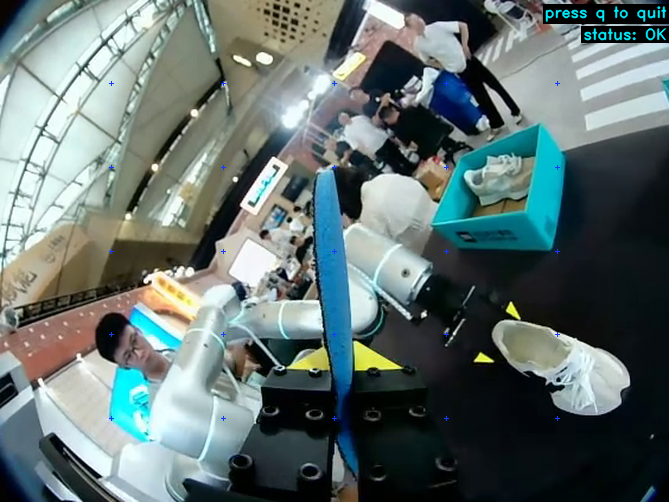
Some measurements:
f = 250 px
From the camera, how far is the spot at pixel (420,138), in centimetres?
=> 262 cm
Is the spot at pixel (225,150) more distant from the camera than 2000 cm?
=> no
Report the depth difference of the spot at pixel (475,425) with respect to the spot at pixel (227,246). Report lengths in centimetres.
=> -630 cm
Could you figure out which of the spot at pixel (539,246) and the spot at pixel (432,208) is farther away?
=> the spot at pixel (432,208)
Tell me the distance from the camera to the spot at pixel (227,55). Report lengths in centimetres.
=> 462 cm
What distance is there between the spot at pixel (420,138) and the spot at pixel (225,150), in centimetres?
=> 548 cm
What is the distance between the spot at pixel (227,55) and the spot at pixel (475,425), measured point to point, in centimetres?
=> 766 cm
